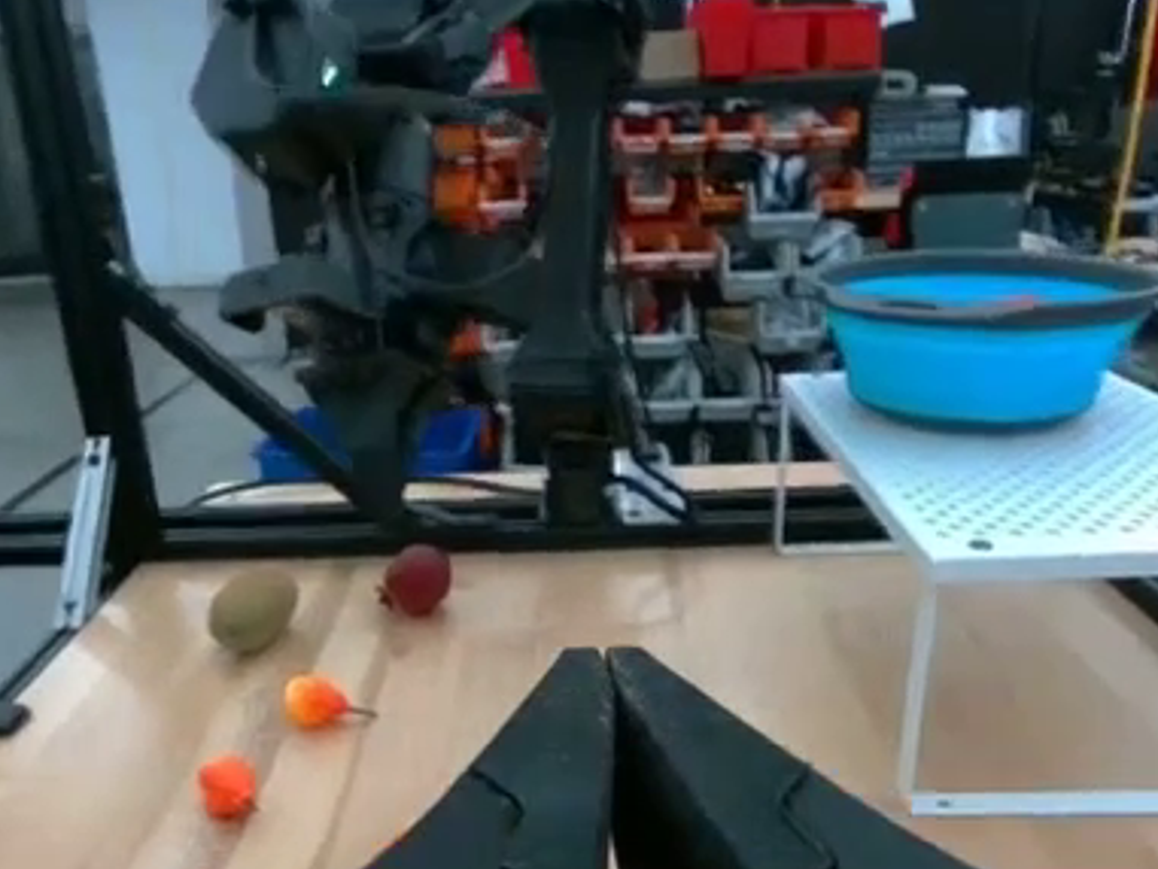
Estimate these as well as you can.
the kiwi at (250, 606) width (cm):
5.3
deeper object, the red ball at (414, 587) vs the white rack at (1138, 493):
red ball
